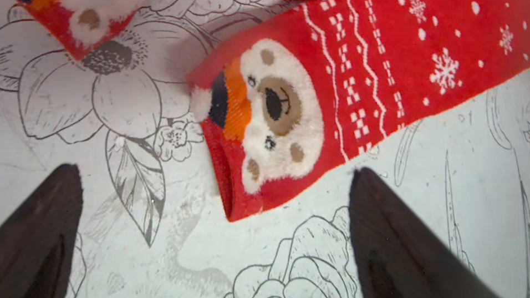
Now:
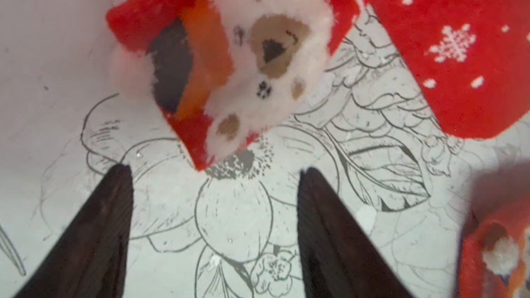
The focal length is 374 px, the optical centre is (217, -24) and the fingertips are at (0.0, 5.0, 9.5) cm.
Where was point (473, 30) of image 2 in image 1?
out of view
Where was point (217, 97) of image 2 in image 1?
out of view
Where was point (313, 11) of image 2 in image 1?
out of view
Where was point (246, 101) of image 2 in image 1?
out of view
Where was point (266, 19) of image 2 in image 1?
out of view
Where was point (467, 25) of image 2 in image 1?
out of view
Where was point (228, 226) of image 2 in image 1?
[123, 110]
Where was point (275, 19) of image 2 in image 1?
out of view
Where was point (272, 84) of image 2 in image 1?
out of view
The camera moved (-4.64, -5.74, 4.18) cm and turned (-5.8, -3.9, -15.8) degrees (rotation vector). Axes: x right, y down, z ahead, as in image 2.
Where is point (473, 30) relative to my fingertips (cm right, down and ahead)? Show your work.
Match in image 1: out of view, so can't triangulate
Estimated depth ≈ 13.9 cm
Right of the camera = (x - centre x) · depth / focal length = (473 - 217) · 13.9 / 374 = 9.5 cm
Down from the camera = (y - centre y) · depth / focal length = (30 - (-24)) · 13.9 / 374 = 2.0 cm
Offset = (right, down, depth) - fingertips = (9.5, 2.0, 13.9) - (0.0, 5.0, 9.5) = (9.5, -3.0, 4.4) cm
Is that point where the fingertips would close? no
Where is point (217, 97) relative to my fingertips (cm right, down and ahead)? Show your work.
Match in image 1: out of view, so can't triangulate
Estimated depth ≈ 11.0 cm
Right of the camera ≈ 0.0 cm
Down from the camera ≈ 3.3 cm
Offset = (right, down, depth) - fingertips = (0.0, 3.3, 11.0) - (0.0, 5.0, 9.5) = (0.0, -1.7, 1.5) cm
Is that point where the fingertips would close? no
